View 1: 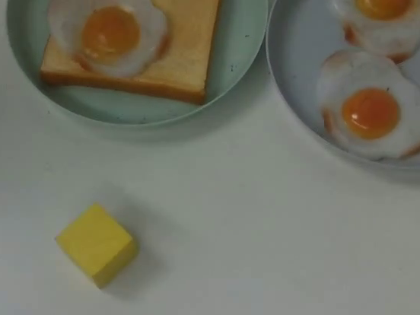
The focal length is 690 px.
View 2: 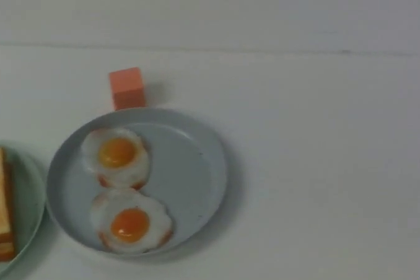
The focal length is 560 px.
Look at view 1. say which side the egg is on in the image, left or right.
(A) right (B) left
(B) left
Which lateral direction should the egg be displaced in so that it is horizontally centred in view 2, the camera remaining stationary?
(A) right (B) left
(A) right
